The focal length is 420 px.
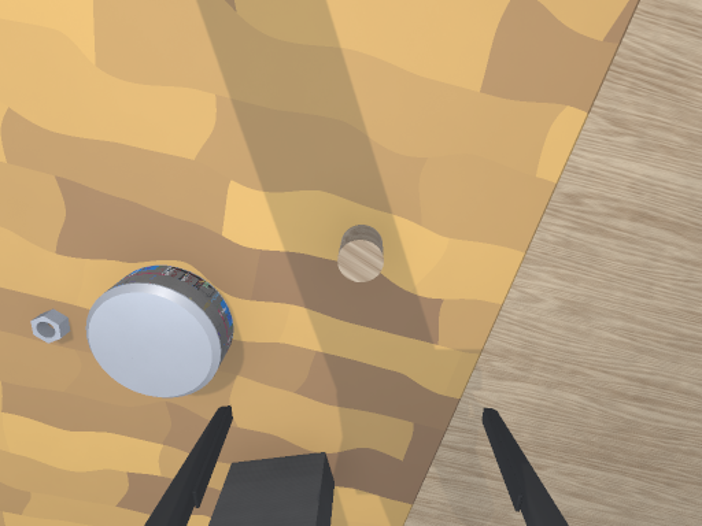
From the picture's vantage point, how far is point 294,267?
273 millimetres

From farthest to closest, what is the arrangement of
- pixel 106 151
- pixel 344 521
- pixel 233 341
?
pixel 344 521
pixel 233 341
pixel 106 151

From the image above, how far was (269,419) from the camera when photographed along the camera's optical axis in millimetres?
325

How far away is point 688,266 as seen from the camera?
1070 mm

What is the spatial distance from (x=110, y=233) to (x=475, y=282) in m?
0.236

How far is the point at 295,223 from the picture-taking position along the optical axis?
26.2 centimetres

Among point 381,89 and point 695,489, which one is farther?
point 695,489

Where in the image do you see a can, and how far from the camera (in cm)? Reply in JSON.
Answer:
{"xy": [161, 332], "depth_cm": 25.6}

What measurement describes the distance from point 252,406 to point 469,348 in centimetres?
16.7

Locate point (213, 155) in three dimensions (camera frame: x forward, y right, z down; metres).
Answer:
(0.248, -0.081, -0.063)

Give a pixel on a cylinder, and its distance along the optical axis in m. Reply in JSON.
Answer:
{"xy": [361, 254], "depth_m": 0.238}

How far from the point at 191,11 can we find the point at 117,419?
29.7cm

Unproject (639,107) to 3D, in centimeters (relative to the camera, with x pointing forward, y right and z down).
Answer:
(93.2, 63.9, -34.4)

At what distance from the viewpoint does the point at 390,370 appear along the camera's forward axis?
11.86 inches

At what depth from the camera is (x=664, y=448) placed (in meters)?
1.305

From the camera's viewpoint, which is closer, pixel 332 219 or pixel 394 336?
pixel 332 219

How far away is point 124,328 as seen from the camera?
0.840 ft

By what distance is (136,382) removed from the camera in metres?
0.272

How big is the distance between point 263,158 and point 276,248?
0.057 metres

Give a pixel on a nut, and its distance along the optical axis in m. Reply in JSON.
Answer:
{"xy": [47, 329], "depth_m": 0.297}
